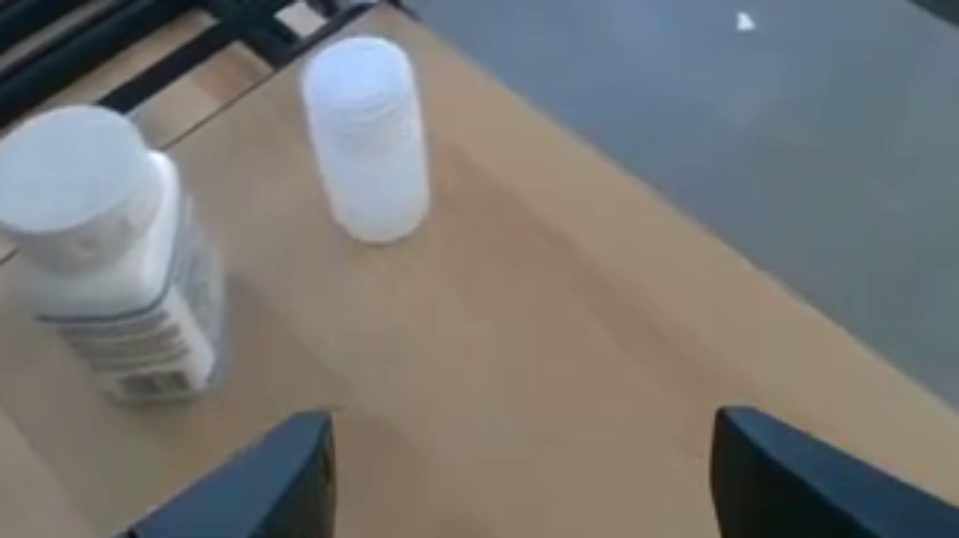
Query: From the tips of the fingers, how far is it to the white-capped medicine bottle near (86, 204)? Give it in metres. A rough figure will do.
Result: That's about 0.15 m.
